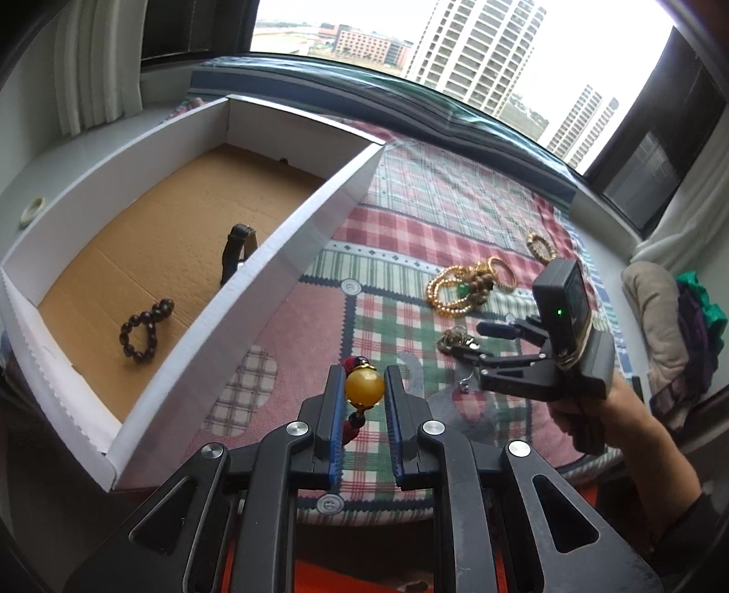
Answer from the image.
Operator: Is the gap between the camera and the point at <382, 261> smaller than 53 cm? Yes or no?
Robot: Yes.
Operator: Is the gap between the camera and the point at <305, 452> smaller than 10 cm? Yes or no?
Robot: Yes.
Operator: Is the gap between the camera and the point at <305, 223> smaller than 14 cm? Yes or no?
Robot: No.
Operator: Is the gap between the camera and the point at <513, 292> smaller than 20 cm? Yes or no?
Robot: No.
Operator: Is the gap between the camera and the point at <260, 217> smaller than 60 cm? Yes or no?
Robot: Yes.
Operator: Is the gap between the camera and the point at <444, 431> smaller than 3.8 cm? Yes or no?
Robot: No.
